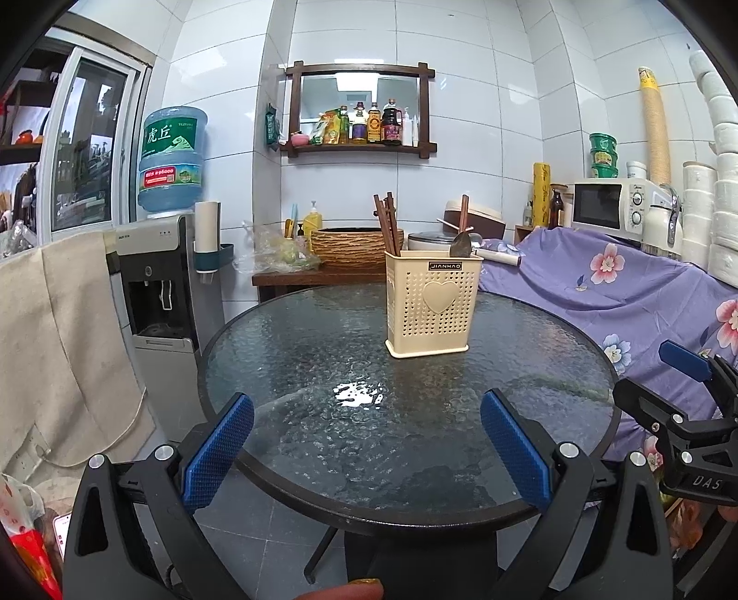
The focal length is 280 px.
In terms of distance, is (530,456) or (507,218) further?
(507,218)

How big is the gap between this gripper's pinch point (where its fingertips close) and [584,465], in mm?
99

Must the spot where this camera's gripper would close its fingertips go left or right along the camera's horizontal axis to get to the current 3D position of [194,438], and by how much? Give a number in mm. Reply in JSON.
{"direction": "left", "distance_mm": 59}

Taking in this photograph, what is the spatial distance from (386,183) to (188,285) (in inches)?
40.65

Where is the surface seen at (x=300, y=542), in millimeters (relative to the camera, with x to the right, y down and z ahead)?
(-223, 766, 686)

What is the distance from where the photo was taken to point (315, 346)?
0.48m

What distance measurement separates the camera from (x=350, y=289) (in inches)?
32.23

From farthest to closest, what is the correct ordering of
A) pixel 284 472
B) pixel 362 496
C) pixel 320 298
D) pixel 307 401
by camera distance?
pixel 320 298, pixel 307 401, pixel 284 472, pixel 362 496

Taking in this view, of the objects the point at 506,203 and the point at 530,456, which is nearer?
the point at 530,456

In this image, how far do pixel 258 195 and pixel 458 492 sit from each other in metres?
1.16

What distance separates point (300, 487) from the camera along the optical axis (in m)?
0.21

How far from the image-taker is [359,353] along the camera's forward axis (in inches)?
17.86

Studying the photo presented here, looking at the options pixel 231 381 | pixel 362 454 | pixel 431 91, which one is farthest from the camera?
pixel 431 91

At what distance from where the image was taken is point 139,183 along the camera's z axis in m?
0.68

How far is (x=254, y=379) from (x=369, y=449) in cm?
20.2

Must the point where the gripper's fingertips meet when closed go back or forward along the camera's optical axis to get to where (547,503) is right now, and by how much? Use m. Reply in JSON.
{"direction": "back", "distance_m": 0.080}

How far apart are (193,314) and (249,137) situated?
691 millimetres

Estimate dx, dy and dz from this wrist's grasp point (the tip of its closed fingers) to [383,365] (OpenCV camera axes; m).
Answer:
(0.022, 0.048, 0.289)

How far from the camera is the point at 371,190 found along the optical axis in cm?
134.4

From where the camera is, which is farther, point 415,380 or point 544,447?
point 415,380

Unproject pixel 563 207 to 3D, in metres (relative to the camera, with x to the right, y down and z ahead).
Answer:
(0.947, -0.496, 1.070)

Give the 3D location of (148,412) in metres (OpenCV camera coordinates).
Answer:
(-0.932, 0.433, 0.872)

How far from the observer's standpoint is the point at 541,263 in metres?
0.98

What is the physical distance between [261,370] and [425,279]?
0.27 m

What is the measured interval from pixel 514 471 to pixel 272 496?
0.750 ft

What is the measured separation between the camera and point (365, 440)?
27.2 cm

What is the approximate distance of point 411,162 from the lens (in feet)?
4.27
